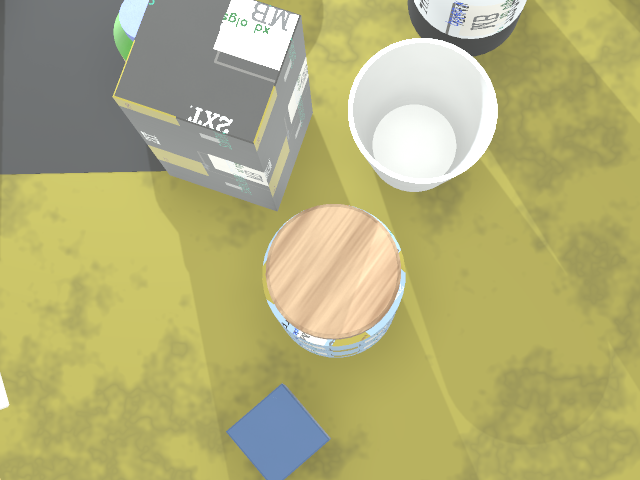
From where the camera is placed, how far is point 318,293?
65.2cm

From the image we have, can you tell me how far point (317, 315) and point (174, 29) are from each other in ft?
0.543

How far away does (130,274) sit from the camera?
80.4cm

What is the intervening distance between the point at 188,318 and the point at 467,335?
18.1 centimetres

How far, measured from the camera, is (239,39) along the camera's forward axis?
0.618 m

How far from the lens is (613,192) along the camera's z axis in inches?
31.68

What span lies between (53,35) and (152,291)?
0.187m

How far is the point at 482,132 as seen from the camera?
0.734 m

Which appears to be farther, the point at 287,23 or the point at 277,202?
the point at 277,202

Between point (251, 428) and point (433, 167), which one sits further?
point (433, 167)

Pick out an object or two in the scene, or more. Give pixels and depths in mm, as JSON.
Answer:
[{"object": "box", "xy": [220, 93], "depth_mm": 614}, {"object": "cup", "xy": [422, 113], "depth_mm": 811}]

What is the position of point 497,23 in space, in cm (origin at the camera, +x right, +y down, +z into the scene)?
(10.9, -13.3, 75.9)

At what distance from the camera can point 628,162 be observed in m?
0.807

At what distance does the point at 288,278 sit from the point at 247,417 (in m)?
0.129

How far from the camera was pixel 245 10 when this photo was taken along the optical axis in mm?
620

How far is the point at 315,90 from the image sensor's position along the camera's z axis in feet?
2.688

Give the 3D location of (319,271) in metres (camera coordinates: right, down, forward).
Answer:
(0.000, 0.017, 0.653)

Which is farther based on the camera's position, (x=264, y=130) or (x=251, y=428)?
(x=251, y=428)
